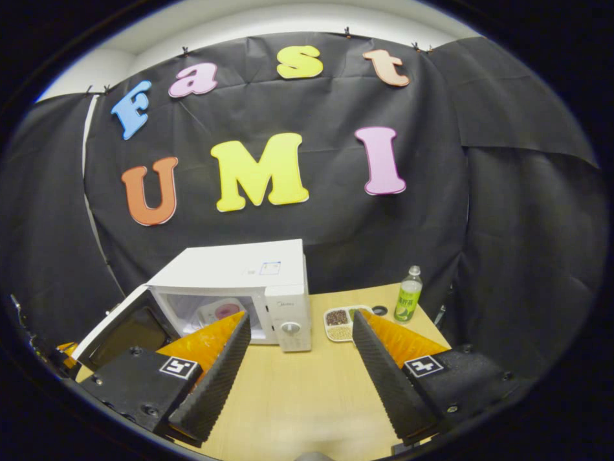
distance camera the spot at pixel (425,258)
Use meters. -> 0.837 m
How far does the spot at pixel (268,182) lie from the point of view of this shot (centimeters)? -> 75.8 cm
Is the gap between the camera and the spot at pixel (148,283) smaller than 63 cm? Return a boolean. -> true
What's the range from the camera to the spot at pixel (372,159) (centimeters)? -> 72.0 cm
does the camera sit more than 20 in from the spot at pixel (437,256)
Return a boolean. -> true
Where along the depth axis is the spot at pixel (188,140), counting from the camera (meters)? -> 0.640 m
